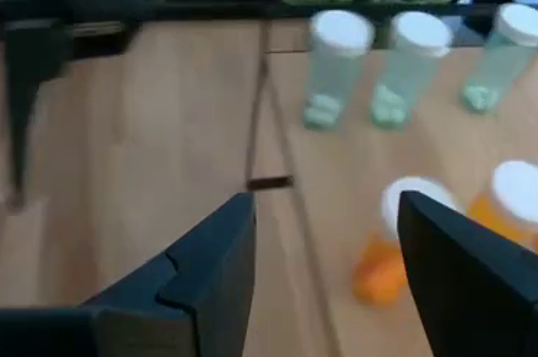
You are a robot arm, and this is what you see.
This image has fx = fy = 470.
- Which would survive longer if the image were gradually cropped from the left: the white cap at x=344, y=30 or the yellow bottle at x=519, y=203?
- The yellow bottle.
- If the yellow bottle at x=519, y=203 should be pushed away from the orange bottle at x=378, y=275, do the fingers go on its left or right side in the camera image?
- Left.
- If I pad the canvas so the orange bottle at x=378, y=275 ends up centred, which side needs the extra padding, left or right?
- Right.
